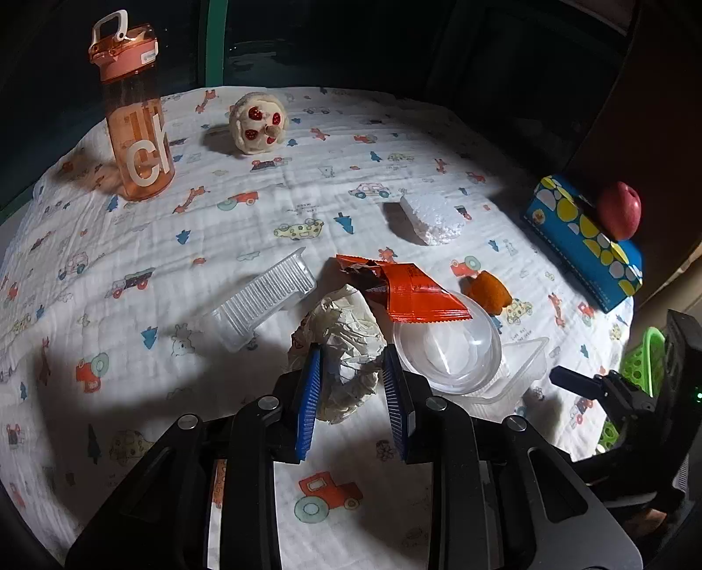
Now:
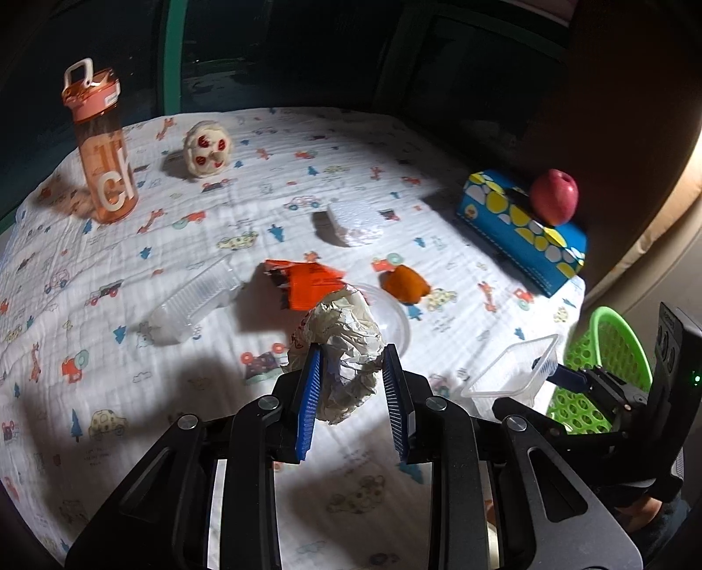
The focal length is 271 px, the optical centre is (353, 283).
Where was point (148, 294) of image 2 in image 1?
[186, 288]
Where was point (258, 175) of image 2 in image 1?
[315, 156]
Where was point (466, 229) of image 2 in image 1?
[533, 234]
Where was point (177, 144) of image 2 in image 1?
[219, 118]
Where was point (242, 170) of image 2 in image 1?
[297, 149]
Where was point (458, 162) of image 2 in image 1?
[515, 161]
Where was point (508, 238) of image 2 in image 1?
[573, 249]
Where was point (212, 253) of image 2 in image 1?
[268, 241]
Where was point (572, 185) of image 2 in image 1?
[637, 200]
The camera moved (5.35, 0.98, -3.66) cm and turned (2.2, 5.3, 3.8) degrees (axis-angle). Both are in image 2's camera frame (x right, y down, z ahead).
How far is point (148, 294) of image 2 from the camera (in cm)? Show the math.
Match in image 1: (186, 288)
Lens distortion: too large to triangulate
Depth ≈ 22.0 cm
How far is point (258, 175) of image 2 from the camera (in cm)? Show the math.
Match in image 1: (315, 156)
Lens distortion: too large to triangulate
Depth ≈ 38.1 cm
